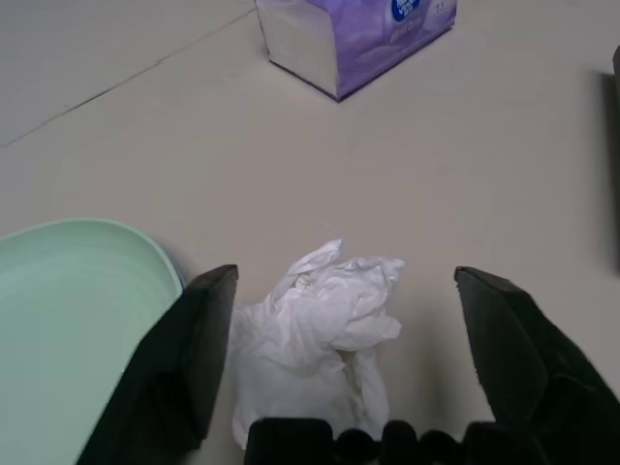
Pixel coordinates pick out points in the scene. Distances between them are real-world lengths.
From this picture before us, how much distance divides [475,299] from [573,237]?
110 millimetres

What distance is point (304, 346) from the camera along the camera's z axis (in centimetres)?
14.5

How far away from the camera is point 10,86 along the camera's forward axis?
0.397 meters

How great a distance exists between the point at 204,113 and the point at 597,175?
0.861 feet

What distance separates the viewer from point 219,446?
15.9 cm

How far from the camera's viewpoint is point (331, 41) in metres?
0.238

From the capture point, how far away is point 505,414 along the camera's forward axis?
0.085 meters

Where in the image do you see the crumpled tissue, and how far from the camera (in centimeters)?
(321, 344), 14.5 centimeters

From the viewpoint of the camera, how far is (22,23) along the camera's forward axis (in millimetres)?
496

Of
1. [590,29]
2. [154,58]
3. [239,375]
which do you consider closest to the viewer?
[239,375]

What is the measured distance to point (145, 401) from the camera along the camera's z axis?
0.069 m

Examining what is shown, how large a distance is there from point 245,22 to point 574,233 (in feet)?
1.128

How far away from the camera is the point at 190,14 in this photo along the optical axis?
0.409 meters

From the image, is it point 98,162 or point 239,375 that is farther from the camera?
point 98,162

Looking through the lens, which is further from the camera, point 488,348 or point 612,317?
point 612,317

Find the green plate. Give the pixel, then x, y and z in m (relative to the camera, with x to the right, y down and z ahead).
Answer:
(68, 321), at (-0.129, 0.045, 0.201)

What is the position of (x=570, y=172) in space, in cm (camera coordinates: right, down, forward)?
(13.9, -3.5, 20.2)

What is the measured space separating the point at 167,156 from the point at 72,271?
105mm

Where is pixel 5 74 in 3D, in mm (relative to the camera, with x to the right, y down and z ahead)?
(-339, -182, 417)
